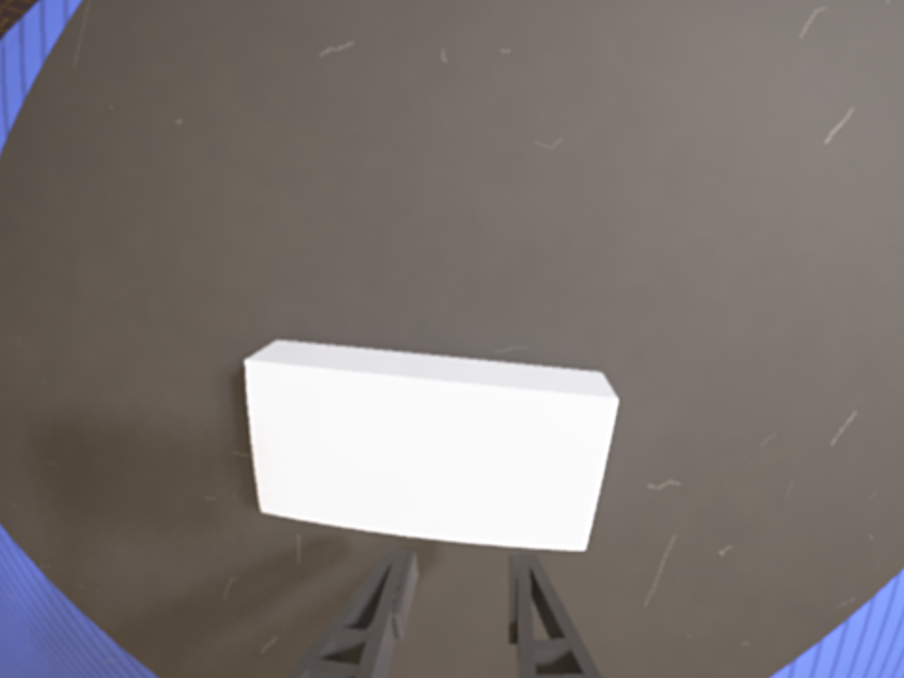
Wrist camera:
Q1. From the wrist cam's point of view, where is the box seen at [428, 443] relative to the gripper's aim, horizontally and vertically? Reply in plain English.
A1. Move 0.9 cm left and 2.5 cm up to align with the box seen at [428, 443].

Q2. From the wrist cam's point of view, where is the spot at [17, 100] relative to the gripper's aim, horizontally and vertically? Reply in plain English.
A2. Move 18.1 cm left and 14.8 cm up to align with the spot at [17, 100].

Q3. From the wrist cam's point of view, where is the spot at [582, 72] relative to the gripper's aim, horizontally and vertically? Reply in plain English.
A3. Move 3.0 cm right and 11.9 cm up to align with the spot at [582, 72].

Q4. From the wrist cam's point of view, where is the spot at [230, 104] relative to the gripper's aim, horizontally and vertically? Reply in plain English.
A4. Move 6.8 cm left and 11.7 cm up to align with the spot at [230, 104].

